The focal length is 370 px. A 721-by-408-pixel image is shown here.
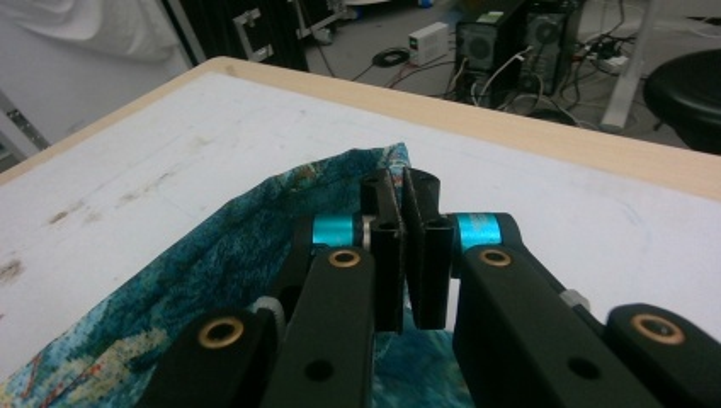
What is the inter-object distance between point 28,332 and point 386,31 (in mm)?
2431

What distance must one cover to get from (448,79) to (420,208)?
1.855m

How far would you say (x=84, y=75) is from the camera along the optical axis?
4.836ft

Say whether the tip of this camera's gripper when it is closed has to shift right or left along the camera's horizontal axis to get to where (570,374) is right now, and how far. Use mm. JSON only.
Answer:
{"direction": "right", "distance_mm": 18}

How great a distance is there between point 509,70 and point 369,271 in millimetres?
1618

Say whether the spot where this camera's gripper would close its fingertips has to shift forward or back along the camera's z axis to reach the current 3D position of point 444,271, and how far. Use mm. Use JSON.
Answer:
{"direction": "back", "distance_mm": 25}

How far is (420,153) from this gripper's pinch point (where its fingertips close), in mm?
241

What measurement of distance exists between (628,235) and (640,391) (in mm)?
244

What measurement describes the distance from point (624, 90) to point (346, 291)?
1.745 meters

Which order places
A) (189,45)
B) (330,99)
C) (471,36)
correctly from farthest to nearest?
(189,45) → (471,36) → (330,99)

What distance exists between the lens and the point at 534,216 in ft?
0.877

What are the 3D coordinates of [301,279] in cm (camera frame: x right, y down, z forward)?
(-1.2, 1.6, 7.7)

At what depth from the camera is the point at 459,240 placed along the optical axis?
87 mm

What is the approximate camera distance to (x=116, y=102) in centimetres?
159.9

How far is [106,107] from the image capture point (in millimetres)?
1573

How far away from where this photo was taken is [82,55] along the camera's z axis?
144.9 cm

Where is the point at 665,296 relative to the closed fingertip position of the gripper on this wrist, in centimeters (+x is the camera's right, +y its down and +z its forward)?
(16.7, 4.7, 9.8)

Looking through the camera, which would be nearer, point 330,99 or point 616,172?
point 616,172

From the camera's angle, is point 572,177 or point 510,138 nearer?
point 572,177

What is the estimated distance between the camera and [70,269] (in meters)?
0.314

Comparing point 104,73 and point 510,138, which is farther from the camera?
point 104,73

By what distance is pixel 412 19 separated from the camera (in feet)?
7.921

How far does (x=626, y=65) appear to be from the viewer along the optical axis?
1.436 metres

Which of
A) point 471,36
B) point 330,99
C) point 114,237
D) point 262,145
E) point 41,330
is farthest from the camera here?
point 471,36

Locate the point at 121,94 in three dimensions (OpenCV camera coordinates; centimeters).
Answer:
(-104.4, -47.8, 160.7)

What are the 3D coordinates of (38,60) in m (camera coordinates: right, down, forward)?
(-1.184, -0.526, 1.351)

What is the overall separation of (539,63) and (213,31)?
1487 millimetres
